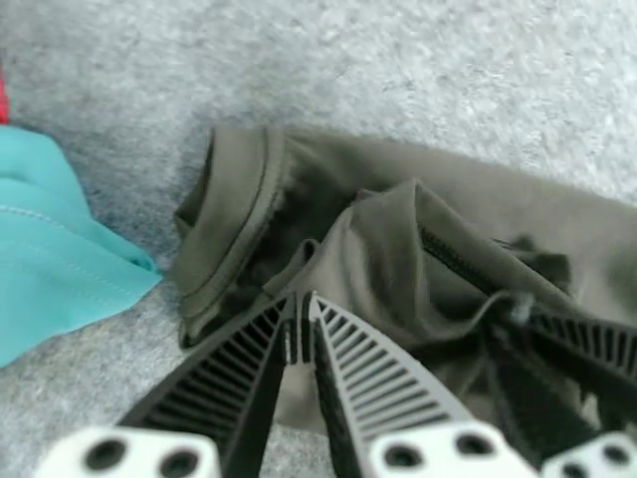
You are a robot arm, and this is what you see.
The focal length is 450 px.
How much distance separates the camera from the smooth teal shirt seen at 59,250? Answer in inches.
About 5.6 in.
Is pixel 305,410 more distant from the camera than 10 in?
No
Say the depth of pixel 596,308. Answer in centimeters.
Somewhere near 17.4 cm.
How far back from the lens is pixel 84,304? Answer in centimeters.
14.7 cm, roughly.
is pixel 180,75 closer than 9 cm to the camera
No
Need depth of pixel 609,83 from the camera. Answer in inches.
I'd estimate 7.9 in.
